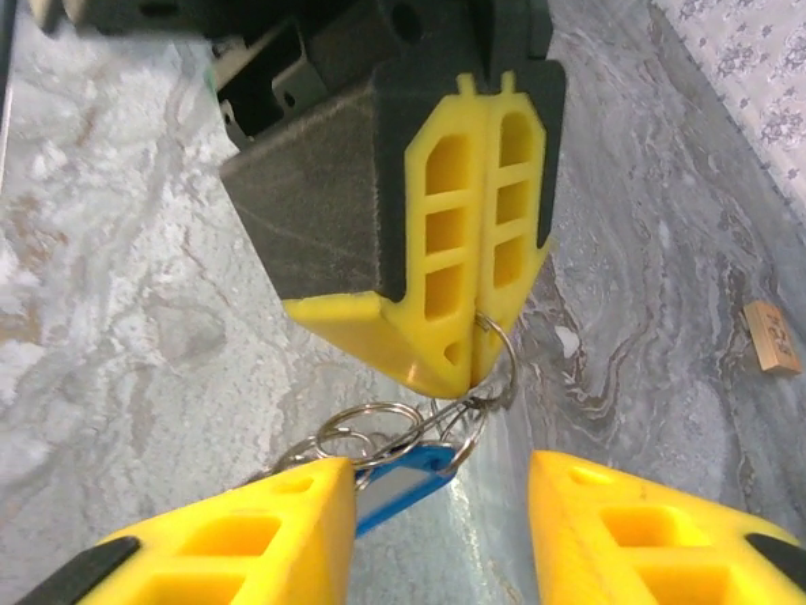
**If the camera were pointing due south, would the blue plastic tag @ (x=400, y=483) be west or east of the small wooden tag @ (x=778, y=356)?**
east

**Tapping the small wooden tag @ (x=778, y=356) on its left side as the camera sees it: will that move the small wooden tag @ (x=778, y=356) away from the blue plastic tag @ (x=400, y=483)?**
yes

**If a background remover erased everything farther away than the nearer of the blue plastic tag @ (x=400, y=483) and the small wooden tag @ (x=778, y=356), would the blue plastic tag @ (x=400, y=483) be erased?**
no

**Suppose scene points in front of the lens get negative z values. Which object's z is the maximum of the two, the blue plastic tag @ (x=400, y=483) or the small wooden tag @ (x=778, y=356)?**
the blue plastic tag

